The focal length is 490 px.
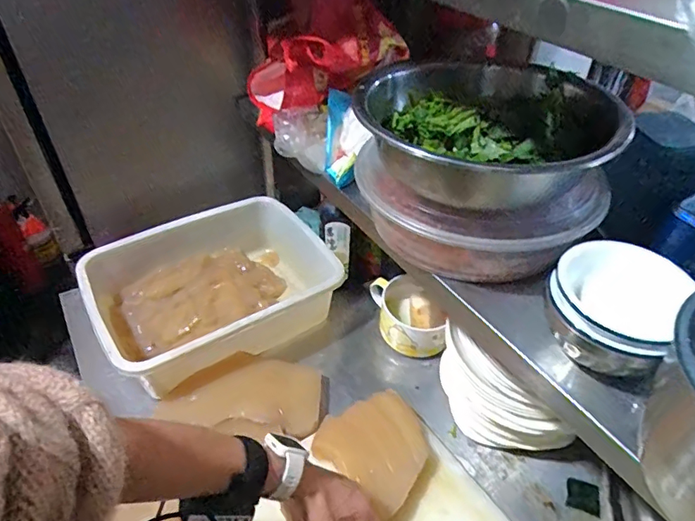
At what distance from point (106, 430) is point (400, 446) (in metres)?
0.460

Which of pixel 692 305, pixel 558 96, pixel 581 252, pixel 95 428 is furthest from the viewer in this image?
pixel 558 96

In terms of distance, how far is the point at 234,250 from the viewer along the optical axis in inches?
39.50

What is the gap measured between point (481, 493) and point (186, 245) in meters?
0.669

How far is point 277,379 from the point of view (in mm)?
780

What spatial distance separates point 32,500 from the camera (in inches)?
10.56

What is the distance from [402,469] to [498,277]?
1.018 feet

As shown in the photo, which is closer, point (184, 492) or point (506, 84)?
point (184, 492)

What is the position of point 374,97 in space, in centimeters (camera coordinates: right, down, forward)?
(3.1, -18.9, 57.3)

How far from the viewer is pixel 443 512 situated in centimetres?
64.5

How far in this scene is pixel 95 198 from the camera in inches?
34.34

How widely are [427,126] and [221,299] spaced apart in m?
0.509

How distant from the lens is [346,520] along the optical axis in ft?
1.705

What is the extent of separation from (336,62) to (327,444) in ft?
1.758

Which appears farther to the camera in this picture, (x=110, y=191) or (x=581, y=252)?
(x=110, y=191)

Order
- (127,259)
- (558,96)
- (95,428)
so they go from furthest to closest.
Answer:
(127,259)
(558,96)
(95,428)

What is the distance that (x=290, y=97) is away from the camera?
757 mm

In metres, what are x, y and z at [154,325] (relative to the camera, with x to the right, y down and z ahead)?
(-0.335, 0.113, 0.854)

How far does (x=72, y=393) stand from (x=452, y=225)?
15.24 inches

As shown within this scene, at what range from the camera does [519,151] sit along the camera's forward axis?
0.515 metres

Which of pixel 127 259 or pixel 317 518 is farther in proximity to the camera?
pixel 127 259

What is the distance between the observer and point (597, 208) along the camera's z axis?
53.0 cm

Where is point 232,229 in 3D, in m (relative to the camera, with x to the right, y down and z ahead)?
(-0.233, -0.062, 0.994)
